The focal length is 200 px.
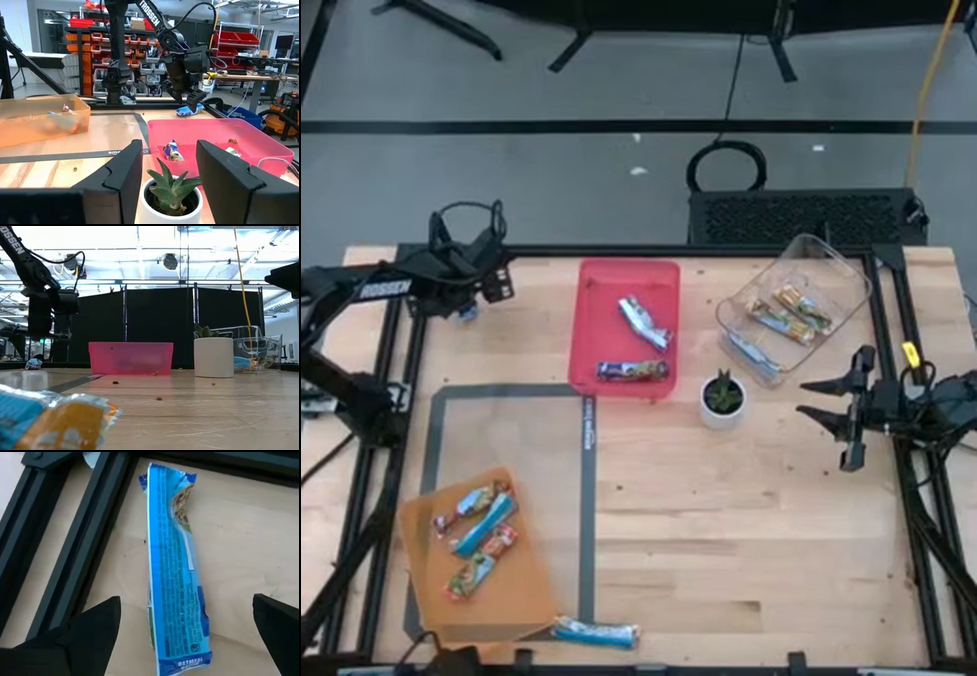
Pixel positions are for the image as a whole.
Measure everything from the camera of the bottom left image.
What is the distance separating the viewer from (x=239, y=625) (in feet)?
0.41

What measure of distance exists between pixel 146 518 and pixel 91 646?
0.333 ft

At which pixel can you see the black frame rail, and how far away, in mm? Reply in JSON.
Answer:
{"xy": [76, 545], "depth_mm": 143}

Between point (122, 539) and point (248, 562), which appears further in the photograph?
point (122, 539)

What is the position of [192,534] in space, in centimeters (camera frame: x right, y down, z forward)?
(3.0, -2.1, 14.0)

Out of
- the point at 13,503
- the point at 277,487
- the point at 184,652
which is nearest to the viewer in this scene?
the point at 184,652

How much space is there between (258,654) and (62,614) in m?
0.13

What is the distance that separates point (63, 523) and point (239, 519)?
0.442 ft

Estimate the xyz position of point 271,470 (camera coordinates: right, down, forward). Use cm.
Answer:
(8.1, -6.2, 12.6)

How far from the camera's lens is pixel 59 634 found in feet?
0.22

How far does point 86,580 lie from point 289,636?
0.12 m

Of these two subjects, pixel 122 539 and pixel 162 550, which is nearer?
pixel 162 550

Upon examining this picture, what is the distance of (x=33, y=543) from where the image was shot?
0.16m

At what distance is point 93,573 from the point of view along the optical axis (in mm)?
149

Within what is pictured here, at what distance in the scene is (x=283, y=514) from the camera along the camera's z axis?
0.432 ft

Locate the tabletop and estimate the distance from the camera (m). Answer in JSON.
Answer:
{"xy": [289, 558], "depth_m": 0.126}

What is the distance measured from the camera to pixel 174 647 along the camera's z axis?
0.11 metres

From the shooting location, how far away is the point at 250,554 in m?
0.13

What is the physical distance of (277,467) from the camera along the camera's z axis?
0.12 m

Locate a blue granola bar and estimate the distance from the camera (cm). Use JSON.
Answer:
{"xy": [174, 570], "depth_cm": 11.5}
